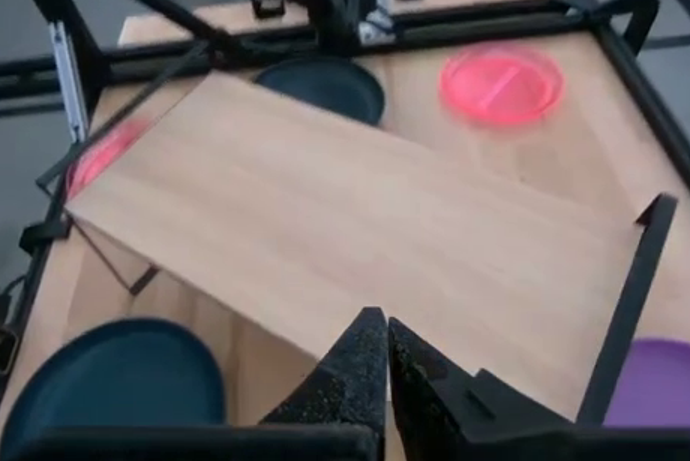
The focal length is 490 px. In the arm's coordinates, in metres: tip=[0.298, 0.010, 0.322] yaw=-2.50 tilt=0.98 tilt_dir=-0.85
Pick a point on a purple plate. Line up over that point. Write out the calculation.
Purple plate: pixel (686, 388)
Where the gripper would land: below the picture
Offset right in the picture: about 0.247 m
Offset up in the picture: about 0.083 m
Picture right, in the arm's axes = (cos(yaw), sin(yaw)) = (cos(-2.50), sin(-2.50)) = (-0.801, -0.598)
Picture up, in the arm's axes = (-sin(yaw), cos(yaw)) = (0.598, -0.801)
Move = offset right * picture right + offset up * picture up = 0.247 * (-0.801, -0.598) + 0.083 * (0.598, -0.801) = (-0.148, -0.214) m
Goal = tip + move = (0.298, 0.010) + (-0.148, -0.214) = (0.150, -0.204) m
Length of the move = sqrt((-0.148)^2 + (-0.214)^2) = 0.260 m
Lined up before the move (within 0.02 m)? 0.260 >= 0.02, so no
